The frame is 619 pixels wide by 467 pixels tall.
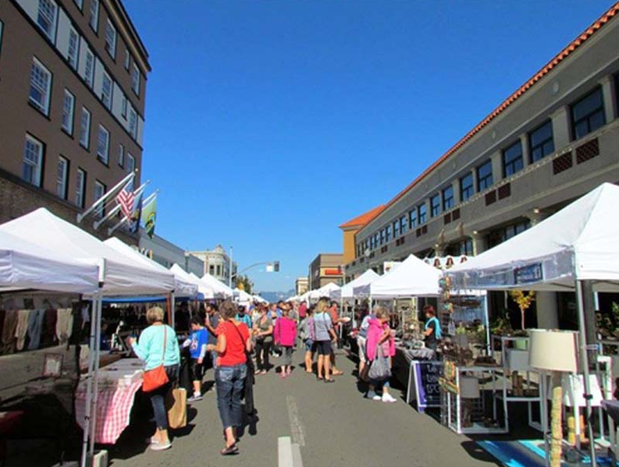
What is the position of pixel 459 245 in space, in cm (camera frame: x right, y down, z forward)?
(722, 57, 2251)

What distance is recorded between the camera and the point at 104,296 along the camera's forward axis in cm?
1198

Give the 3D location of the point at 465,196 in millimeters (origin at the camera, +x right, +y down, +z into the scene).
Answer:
(7196, -1689, 21520)

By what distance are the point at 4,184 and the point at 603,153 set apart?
17007mm

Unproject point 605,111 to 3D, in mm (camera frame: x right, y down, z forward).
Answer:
(7585, -3141, 11972)

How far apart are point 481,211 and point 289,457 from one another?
15.9 meters

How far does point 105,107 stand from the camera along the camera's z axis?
915 inches

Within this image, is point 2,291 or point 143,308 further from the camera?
point 143,308

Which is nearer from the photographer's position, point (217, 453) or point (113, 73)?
point (217, 453)

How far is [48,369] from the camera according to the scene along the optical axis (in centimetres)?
599

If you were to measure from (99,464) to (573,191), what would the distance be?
13050 millimetres

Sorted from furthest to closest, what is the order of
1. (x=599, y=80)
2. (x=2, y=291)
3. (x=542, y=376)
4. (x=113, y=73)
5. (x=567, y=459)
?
(x=113, y=73) > (x=599, y=80) > (x=2, y=291) > (x=542, y=376) > (x=567, y=459)

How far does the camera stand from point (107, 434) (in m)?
5.44

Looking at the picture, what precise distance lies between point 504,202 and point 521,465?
13432 millimetres

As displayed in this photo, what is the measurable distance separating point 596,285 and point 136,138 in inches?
1074

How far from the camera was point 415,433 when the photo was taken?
6.43 metres

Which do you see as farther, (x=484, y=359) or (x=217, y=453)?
(x=484, y=359)

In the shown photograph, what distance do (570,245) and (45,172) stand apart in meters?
17.9

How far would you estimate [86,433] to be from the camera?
4.96m

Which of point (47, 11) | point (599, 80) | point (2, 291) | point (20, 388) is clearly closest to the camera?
point (2, 291)

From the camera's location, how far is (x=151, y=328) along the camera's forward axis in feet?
19.8

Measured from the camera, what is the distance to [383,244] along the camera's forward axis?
37068 mm

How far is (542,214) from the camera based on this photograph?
1489 centimetres
